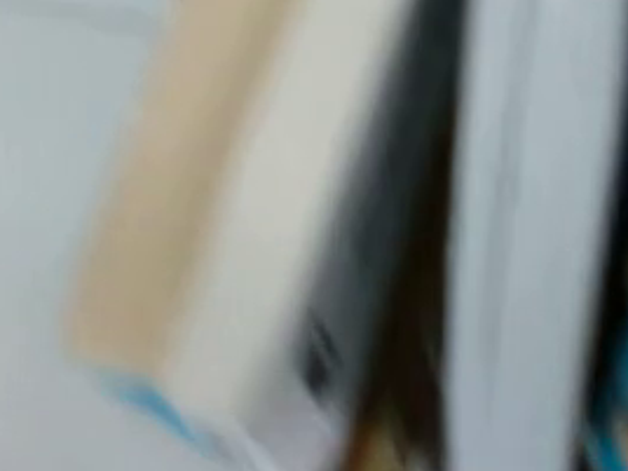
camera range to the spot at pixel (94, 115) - 540 millimetres.
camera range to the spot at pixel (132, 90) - 538 millimetres.
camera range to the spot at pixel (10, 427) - 492 millimetres.
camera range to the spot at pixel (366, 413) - 211 millimetres.
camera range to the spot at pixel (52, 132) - 543 millimetres.
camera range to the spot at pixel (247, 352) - 181 millimetres.
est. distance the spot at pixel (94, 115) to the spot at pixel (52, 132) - 18 millimetres.
